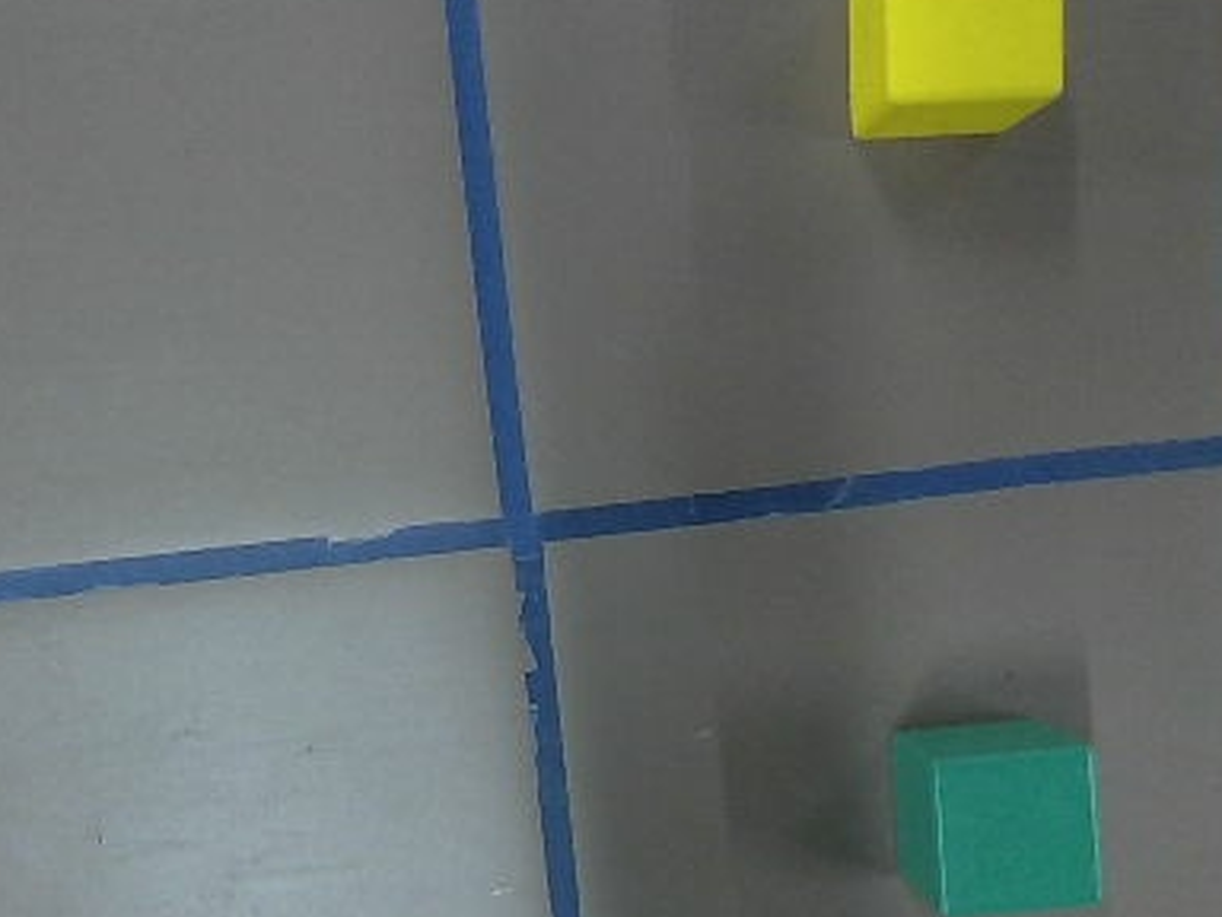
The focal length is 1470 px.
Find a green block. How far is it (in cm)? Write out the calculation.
Location: (994, 800)
Edges: (897, 824), (1097, 812)
Size in the image = √((1097 - 897)² + (824 - 812)²) = 200 px
True size ≈ 6.2 cm
Distance = focal length × true size / size in the image = 1470 × 6.2 / 200 = 45.6 cm
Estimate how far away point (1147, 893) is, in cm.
49.2
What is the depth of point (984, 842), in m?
0.44
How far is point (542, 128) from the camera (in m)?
0.46
